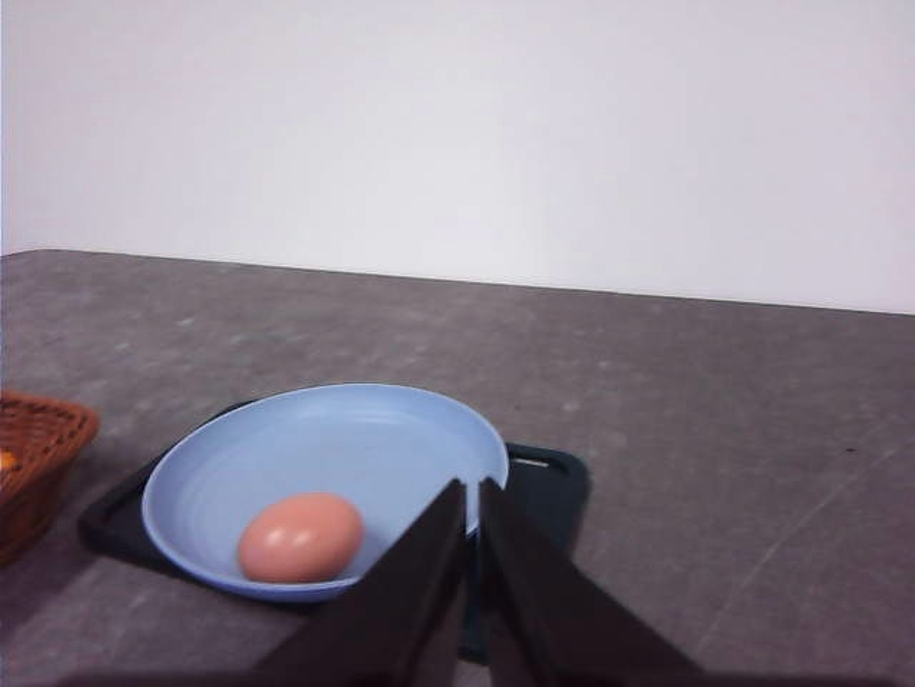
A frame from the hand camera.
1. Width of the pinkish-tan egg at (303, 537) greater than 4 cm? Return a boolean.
true
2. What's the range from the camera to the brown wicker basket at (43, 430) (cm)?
Around 37.2 cm.
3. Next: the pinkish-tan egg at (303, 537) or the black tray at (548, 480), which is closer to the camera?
The pinkish-tan egg.
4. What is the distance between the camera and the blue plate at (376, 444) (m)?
Around 0.425 m.
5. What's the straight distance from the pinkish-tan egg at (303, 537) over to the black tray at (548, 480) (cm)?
Looks like 16.1 cm.
